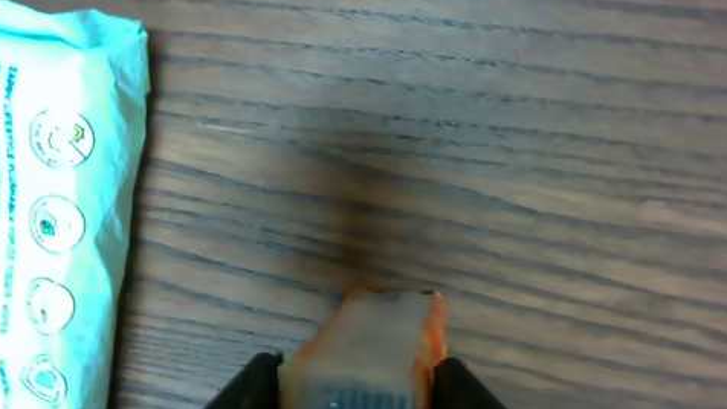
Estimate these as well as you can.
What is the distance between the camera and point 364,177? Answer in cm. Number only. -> 13.0
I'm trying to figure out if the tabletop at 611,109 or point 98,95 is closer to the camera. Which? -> point 98,95
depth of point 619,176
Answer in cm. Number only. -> 13.1
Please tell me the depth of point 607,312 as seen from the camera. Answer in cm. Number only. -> 13.5
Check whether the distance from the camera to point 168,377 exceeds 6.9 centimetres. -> Yep
